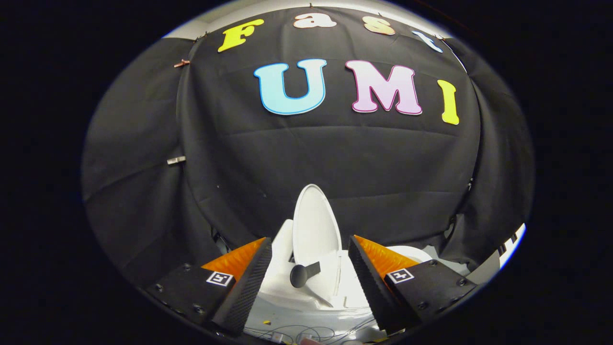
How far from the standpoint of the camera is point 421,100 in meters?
0.541

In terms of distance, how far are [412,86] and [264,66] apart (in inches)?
28.60

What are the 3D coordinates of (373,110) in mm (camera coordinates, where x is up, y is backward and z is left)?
(352, -602, -281)

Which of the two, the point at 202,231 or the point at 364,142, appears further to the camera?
the point at 202,231

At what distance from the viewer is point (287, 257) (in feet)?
1.355

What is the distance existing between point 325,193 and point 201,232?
858 millimetres

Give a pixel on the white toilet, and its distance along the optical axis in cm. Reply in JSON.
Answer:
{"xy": [282, 292], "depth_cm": 28.1}

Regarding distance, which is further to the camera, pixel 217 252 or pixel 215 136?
pixel 217 252

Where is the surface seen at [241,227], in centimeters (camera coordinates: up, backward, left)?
(-35.8, -90.1, 44.4)

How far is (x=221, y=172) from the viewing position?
76.1 cm

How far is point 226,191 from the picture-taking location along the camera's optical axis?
806 mm

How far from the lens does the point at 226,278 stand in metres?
0.067

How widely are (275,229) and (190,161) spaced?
686 millimetres

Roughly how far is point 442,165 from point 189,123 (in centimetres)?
144.1

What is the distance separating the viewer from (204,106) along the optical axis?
615 millimetres

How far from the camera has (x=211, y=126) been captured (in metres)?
0.660

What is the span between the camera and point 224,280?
0.064 metres

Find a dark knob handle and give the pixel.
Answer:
[301, 275]

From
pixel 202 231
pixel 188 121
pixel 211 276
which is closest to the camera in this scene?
pixel 211 276
